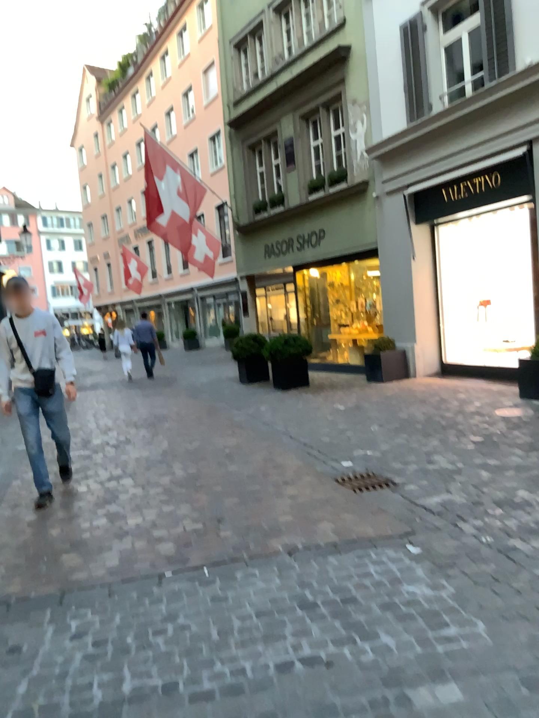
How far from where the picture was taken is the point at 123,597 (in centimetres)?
286

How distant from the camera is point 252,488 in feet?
14.4

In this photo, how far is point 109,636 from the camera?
2.50 meters

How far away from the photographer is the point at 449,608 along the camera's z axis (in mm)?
2520

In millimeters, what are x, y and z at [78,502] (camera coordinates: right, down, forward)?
(-1403, 1117, 4453)

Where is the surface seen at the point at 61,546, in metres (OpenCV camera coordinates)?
(-1.23, 1.17, 3.59)

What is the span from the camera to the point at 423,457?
4863mm

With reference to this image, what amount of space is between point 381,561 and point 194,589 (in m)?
0.95

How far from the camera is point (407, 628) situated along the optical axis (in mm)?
2383

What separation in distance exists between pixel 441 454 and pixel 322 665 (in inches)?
118

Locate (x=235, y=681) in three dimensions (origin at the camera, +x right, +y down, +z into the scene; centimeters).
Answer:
(-11, 116, 211)

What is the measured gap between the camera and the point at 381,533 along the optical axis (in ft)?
11.2

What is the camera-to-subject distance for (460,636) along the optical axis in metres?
2.31

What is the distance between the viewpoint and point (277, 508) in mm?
3953

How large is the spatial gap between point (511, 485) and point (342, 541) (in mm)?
1419
